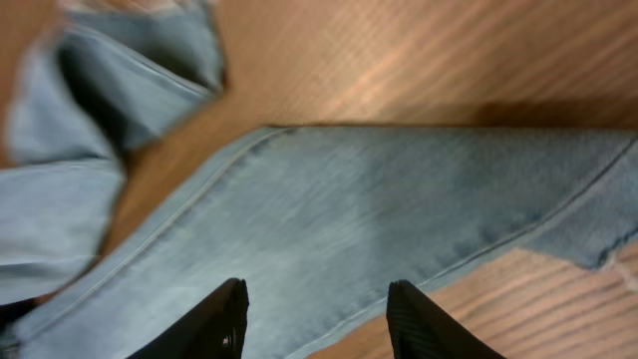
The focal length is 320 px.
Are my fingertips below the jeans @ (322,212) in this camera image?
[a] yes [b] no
[a] yes
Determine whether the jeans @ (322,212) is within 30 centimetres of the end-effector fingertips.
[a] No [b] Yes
[b] Yes
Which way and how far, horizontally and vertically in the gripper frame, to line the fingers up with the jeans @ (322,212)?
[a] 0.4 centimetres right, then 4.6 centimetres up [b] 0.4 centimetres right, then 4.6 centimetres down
[b] 0.4 centimetres right, then 4.6 centimetres down
